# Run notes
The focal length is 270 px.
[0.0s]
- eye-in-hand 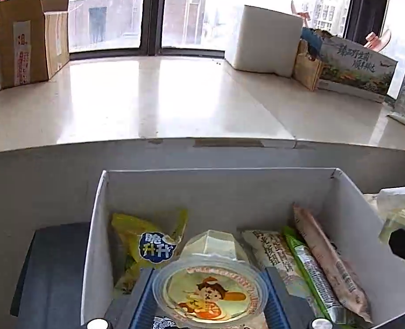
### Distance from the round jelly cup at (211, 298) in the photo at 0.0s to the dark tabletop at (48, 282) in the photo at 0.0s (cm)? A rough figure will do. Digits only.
27

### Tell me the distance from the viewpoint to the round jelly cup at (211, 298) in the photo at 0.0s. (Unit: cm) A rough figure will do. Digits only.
10

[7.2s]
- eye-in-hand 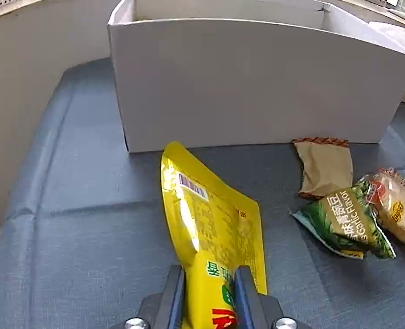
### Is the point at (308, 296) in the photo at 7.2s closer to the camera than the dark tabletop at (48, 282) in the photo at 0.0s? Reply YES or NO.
YES

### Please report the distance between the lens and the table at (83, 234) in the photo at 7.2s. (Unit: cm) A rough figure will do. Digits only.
18

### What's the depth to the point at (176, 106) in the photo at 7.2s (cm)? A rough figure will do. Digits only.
21

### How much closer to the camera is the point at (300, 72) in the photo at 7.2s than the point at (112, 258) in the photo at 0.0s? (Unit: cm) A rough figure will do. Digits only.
6

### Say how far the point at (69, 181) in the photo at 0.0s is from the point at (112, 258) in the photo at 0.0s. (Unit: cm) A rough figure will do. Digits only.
12

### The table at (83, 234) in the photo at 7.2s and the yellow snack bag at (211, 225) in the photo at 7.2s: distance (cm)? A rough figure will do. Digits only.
11

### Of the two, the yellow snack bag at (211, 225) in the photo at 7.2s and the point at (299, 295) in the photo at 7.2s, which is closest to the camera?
yellow snack bag at (211, 225) in the photo at 7.2s

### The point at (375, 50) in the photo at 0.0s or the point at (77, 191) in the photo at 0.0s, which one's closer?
point at (77, 191) in the photo at 0.0s

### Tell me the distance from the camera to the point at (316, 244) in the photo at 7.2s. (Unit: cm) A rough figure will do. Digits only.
18

